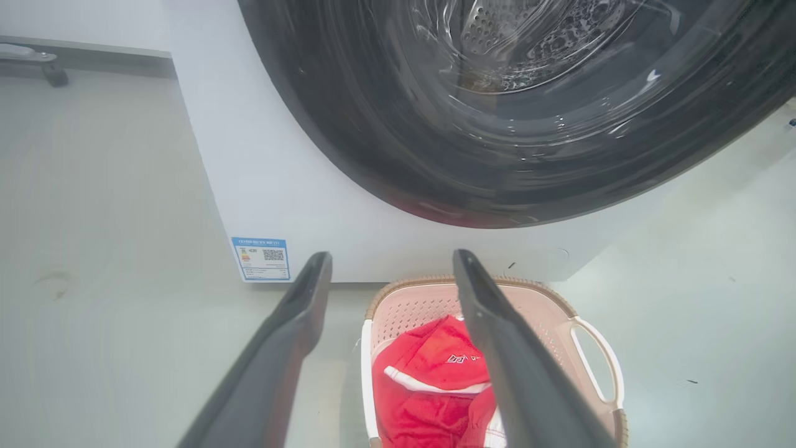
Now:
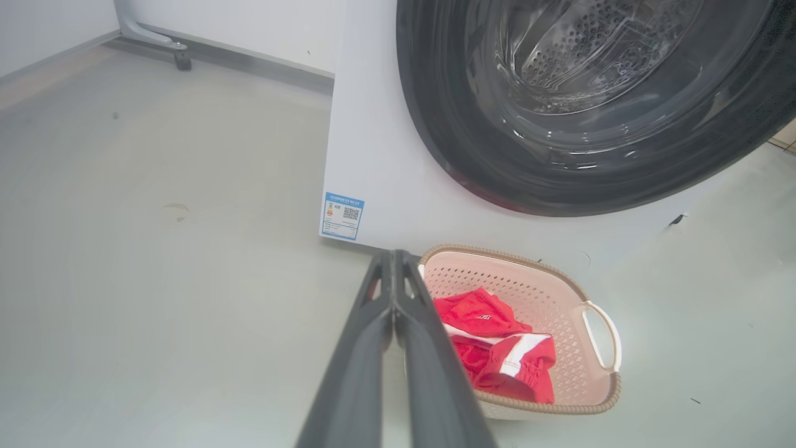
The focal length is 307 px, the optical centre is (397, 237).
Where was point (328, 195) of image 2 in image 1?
[236, 240]
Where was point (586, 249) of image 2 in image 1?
[564, 244]
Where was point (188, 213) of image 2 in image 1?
[70, 282]
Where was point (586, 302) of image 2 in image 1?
[573, 318]
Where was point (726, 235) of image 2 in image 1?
[693, 179]
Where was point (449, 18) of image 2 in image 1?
out of view
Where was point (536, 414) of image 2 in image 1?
out of view
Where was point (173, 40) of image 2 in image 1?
[36, 50]
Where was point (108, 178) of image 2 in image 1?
out of view
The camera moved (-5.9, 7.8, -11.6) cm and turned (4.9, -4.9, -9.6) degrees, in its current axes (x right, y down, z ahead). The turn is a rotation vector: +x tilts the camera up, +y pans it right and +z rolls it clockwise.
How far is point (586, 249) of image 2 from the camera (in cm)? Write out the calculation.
Same point in image 1: (564, 244)
Lens distortion: small
With the camera's turn undone = (564, 244) rotated by (-4.9, 4.9, 9.6) degrees = (595, 303)
Parallax in y = 303 − 249 = 54 px
Pixels from centre = 303 − 237 = 66 px
Depth = (focal length × move down − pixels from centre × move ahead) ÷ parallax = (307 × 7.8 − 66 × (-11.6)) ÷ 54 = (2394.6 − (-765.6)) ÷ 54 = 3160.2 ÷ 54 = 58.5 cm
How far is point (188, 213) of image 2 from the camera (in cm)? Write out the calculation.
Same point in image 1: (70, 282)
Lens distortion: too large to triangulate
Depth ≈ 61.5 cm
